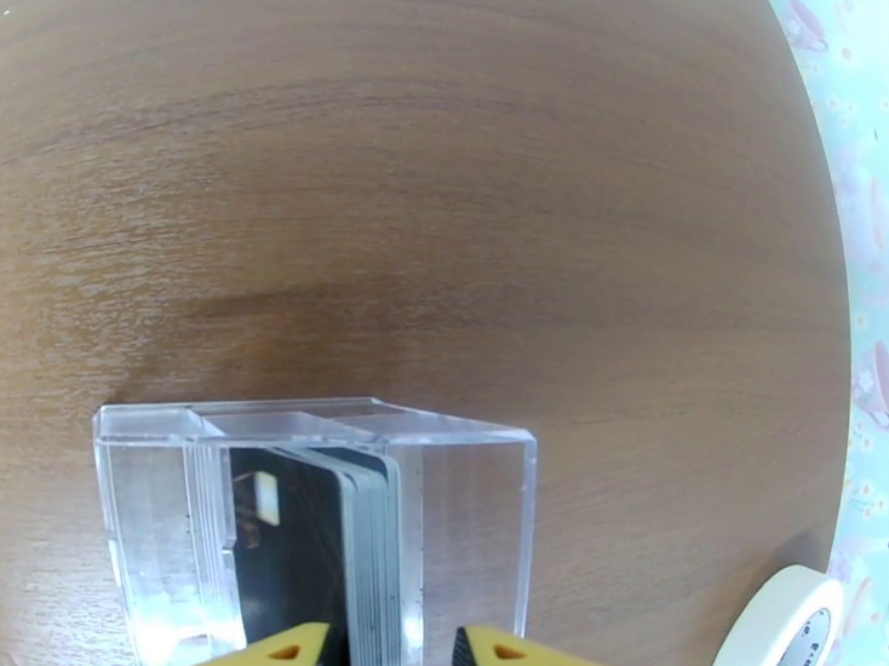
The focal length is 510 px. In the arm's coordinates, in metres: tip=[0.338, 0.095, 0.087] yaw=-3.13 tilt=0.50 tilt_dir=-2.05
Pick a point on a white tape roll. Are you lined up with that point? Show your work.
White tape roll: pixel (780, 638)
Going straight down, the gripper lands at: (362, 520)
Gap right in the image ~ 0.213 m
Gap up in the image ~ -0.097 m
Image right, in the arm's axes = (cos(yaw), sin(yaw)) = (cos(-3.13), sin(-3.13)) = (-1.000, -0.012)
Image up, in the arm's axes = (-sin(yaw), cos(yaw)) = (0.012, -1.000)
Move = gap right * image right + gap up * image up = 0.213 * (-1.000, -0.012) + (-0.097) * (0.012, -1.000) = (-0.214, 0.094) m
Goal = tip + move = (0.338, 0.095) + (-0.214, 0.094) = (0.124, 0.189) m
Length of the move = sqrt((-0.214)**2 + 0.094**2) = 0.234 m
Lined up (within 0.02 m)? 0.234 >= 0.02, so no
